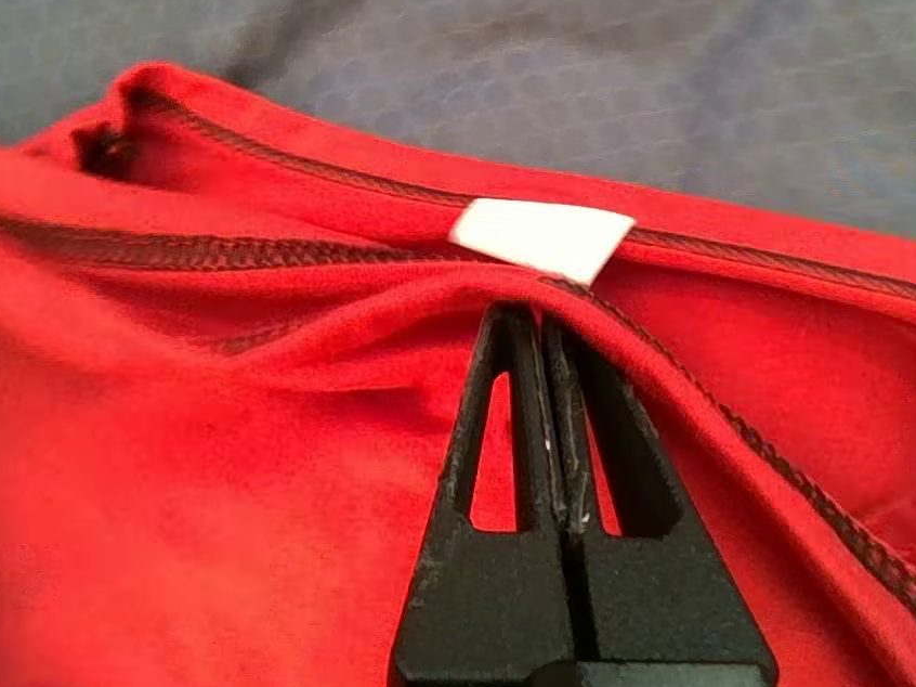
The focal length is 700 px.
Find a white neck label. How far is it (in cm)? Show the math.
Location: (544, 235)
Endpoints: (467, 207), (613, 254)
Size in pixels = √((613 − 467)² + (254 − 207)²) = 153 px
Actual size ≈ 2.7 cm
Distance = focal length × actual size ÷ size in pixels = 700 × 2.7 ÷ 153 = 12.4 cm
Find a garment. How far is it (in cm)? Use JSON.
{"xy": [108, 440], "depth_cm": 13.4}
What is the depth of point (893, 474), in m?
0.118
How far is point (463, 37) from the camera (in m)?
0.152
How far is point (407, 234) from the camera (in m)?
0.128
